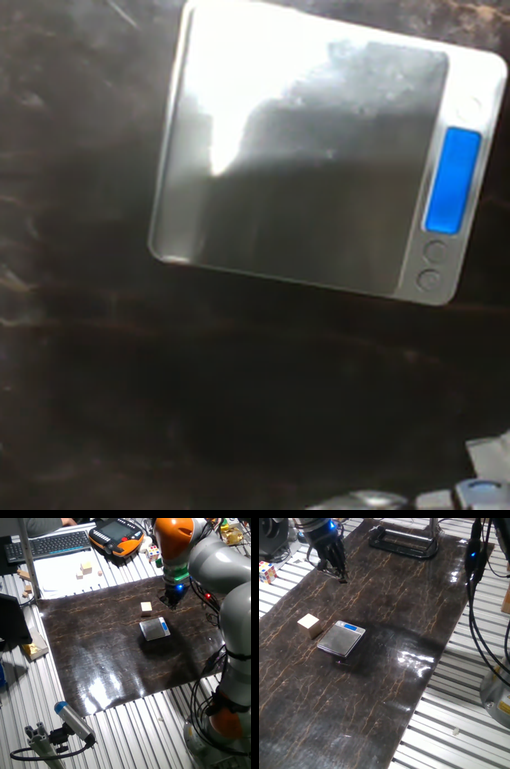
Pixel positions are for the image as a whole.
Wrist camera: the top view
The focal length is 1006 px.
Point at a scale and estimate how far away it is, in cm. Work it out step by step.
Pixel: (330, 145)
Opposite edges: (165, 123), (482, 179)
Size in pixels = sqrt((482 - 165)^2 + (179 - 123)^2) = 322 px
Physical size: about 12.8 cm
Distance = focal length * physical size / size in pixels = 1006 * 12.8 / 322 = 40.0 cm
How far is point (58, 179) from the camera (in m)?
0.399
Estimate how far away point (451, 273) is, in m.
0.419
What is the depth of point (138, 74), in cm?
39.1
